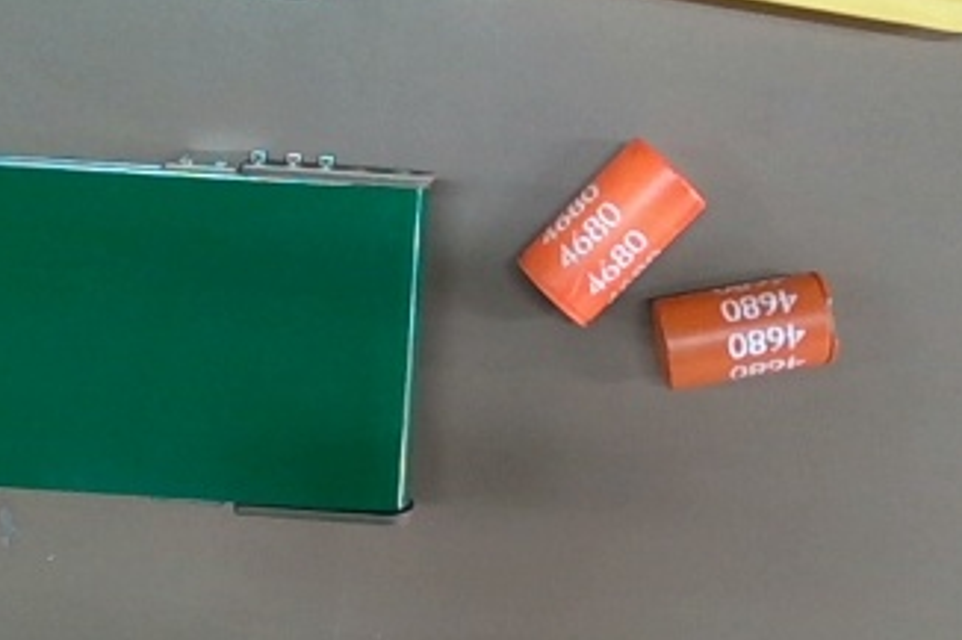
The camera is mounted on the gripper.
**Question:** Any idea how wide the orange cylinder at (635,207) is?
A: 25 millimeters
B: 45 millimeters
C: 14 millimeters
D: 80 millimeters
**Answer:** B

**Question:** Okay, and how long is the orange cylinder at (635,207)?
A: 42 millimeters
B: 81 millimeters
C: 300 millimeters
D: 156 millimeters
**Answer:** B

**Question:** Give me the depth of the orange cylinder at (635,207).
A: 5114 millimeters
B: 1110 millimeters
C: 517 millimeters
D: 2382 millimeters
**Answer:** C

